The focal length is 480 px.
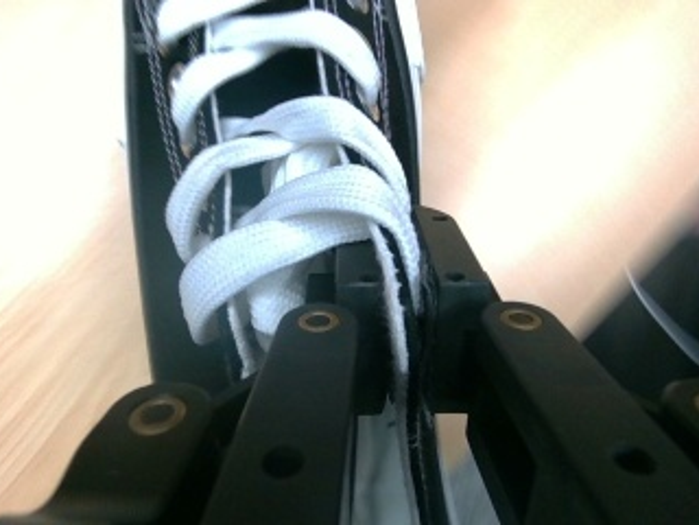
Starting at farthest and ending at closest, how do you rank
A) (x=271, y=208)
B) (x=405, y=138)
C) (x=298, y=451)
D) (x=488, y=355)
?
(x=405, y=138) > (x=271, y=208) > (x=488, y=355) > (x=298, y=451)

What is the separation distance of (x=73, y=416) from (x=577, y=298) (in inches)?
9.09

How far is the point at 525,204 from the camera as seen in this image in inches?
8.31

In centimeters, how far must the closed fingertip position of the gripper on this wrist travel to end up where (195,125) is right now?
5.1

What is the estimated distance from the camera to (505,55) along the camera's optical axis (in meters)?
0.208

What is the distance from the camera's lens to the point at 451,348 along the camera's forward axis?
0.280 ft

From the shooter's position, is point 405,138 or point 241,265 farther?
point 405,138

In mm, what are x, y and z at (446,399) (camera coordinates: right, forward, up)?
(18, 88, -26)

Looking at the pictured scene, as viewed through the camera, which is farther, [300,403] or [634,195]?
[634,195]

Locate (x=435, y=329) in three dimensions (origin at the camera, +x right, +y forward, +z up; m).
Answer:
(0.015, 0.084, -0.012)

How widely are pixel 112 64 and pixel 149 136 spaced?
114 mm

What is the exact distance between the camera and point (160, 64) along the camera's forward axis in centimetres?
11.0

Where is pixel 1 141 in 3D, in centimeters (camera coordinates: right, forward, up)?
(-14.7, 20.2, 5.1)

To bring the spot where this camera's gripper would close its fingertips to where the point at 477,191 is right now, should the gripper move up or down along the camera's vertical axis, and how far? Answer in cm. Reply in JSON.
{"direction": "up", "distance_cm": 2.7}

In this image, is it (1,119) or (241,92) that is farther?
(1,119)

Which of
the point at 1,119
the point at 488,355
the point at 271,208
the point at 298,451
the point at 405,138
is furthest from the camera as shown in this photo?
the point at 1,119

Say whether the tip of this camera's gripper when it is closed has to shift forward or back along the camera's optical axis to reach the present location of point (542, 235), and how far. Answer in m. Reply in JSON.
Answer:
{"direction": "forward", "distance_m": 0.105}

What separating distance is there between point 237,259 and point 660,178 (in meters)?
0.206

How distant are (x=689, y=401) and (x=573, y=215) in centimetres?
16.6

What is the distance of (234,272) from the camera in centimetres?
9.3

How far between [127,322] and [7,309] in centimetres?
5.1

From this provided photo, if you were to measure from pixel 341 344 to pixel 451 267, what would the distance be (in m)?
0.027

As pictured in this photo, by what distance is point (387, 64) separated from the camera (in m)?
0.117

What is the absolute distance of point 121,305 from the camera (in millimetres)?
207

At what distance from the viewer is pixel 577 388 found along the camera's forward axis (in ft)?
0.202

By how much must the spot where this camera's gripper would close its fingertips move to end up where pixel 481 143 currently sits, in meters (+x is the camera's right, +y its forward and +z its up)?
(0.052, 0.102, 0.048)

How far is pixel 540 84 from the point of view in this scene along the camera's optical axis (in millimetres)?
209
